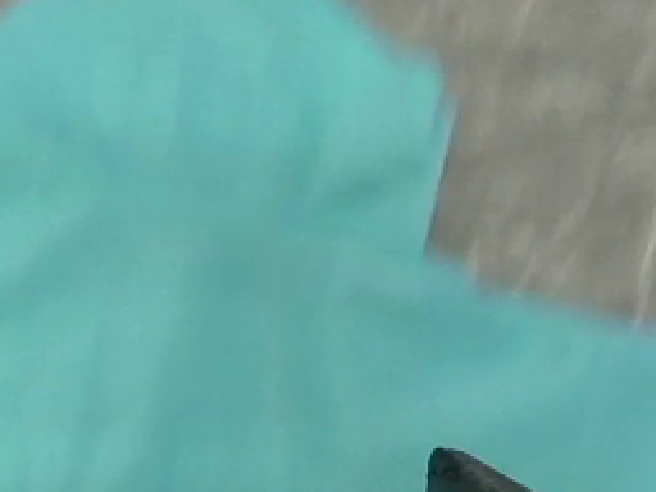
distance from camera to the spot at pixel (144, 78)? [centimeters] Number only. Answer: 35.9
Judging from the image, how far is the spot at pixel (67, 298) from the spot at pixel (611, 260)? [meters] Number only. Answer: 0.215
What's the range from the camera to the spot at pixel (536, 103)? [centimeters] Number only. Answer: 41.9
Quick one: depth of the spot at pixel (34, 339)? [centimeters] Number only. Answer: 32.4
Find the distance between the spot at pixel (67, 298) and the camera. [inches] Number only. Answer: 13.0
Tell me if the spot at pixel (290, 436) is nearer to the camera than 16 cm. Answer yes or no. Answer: No
